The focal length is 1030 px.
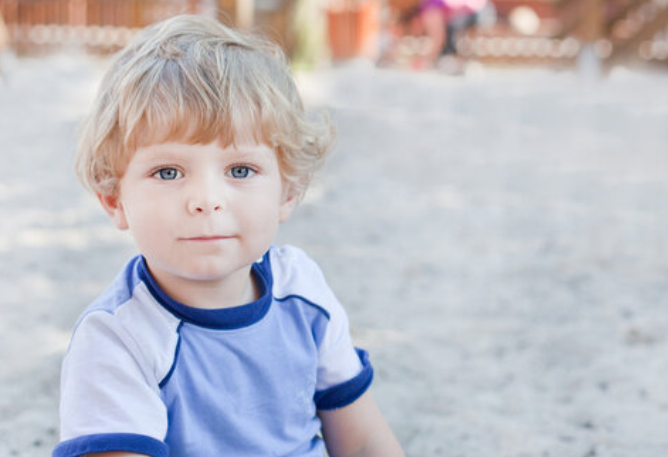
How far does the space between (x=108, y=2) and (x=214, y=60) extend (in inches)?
592

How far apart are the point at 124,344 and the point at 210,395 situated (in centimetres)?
15

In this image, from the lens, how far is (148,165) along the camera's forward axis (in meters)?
1.47

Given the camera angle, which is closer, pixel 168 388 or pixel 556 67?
pixel 168 388

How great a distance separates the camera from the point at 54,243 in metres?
4.52

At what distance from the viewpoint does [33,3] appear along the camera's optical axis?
16.1m

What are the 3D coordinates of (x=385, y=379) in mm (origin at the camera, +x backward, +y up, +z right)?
(-3002, -442, 149)

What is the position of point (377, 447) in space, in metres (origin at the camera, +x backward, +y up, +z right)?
(-1.73, -0.37, 0.07)

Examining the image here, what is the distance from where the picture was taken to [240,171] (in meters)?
1.53

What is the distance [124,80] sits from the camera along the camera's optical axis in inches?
58.8

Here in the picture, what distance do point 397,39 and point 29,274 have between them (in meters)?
11.1

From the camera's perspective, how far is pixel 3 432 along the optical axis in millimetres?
2497

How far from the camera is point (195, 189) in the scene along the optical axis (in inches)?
57.2

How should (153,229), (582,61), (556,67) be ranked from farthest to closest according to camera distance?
(556,67), (582,61), (153,229)

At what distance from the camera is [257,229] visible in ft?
4.91

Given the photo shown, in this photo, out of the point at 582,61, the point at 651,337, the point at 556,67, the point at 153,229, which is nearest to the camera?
the point at 153,229

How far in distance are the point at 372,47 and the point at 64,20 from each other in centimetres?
527

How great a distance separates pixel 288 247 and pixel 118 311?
399mm

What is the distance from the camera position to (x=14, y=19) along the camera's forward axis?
52.3 ft

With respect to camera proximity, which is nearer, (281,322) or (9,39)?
(281,322)

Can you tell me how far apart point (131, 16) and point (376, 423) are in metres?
14.8

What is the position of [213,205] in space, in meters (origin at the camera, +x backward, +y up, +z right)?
(-1.44, 0.03, -0.17)

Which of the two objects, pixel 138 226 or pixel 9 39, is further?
pixel 9 39
